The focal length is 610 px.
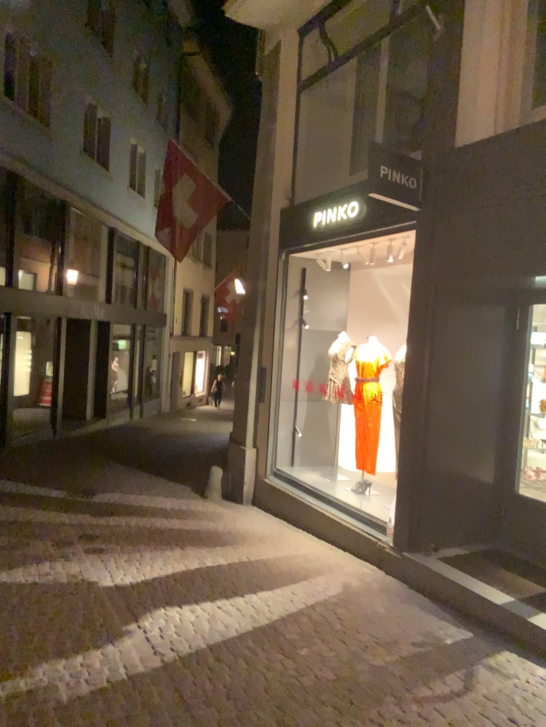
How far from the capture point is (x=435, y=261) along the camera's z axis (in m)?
4.97

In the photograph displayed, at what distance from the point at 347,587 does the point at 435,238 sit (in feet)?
9.47

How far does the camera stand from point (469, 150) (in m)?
4.67

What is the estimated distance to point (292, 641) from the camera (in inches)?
152

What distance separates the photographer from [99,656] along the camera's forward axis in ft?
11.9

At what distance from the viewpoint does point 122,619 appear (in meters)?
4.13

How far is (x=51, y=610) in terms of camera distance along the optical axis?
4230mm

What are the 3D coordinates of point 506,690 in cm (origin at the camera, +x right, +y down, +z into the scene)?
(127, 182, 330)

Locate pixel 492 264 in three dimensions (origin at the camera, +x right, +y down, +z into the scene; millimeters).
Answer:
(1617, -673, 4465)

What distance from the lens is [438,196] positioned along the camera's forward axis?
4941 mm

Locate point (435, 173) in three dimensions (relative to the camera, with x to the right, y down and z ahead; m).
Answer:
(1.34, -1.50, 4.98)

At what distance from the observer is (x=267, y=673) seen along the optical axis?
345 centimetres

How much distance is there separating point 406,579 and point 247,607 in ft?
4.58

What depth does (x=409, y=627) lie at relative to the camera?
4.09m
